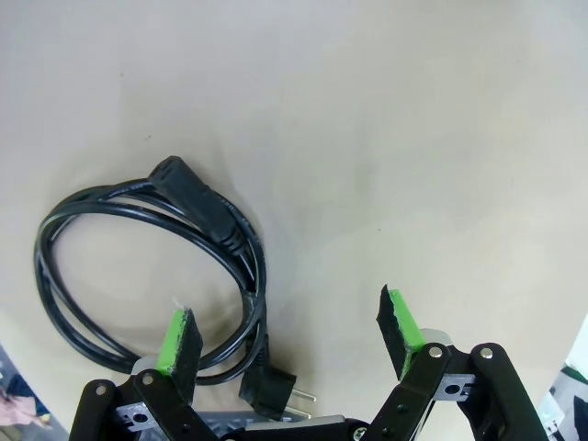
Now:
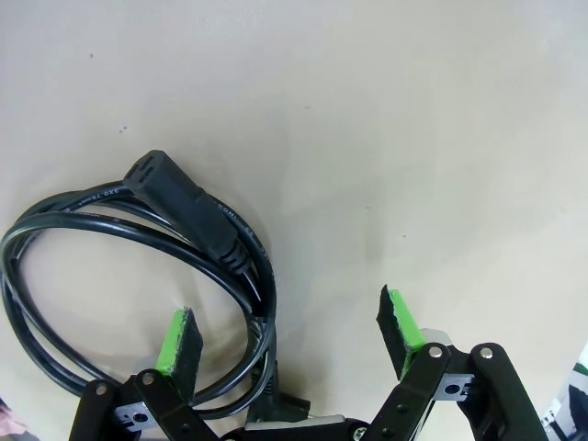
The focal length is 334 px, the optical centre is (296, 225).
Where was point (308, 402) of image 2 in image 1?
[294, 376]
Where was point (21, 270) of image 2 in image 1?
[54, 249]
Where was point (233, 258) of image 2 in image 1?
[231, 242]
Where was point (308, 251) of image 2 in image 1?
[294, 240]
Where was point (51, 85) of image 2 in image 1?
[89, 100]
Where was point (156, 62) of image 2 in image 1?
[174, 85]
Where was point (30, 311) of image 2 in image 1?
[58, 286]
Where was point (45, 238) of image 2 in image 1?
[80, 221]
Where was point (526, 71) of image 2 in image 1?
[491, 88]
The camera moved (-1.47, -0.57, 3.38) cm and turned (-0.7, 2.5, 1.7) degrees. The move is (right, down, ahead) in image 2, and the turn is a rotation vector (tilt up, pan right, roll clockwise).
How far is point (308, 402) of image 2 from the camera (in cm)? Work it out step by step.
In image 1: (294, 376)
Lens distortion: too large to triangulate
Depth ≈ 18.6 cm
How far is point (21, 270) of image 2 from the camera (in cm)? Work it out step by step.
In image 1: (54, 249)
Lens distortion: too large to triangulate
Depth ≈ 14.0 cm
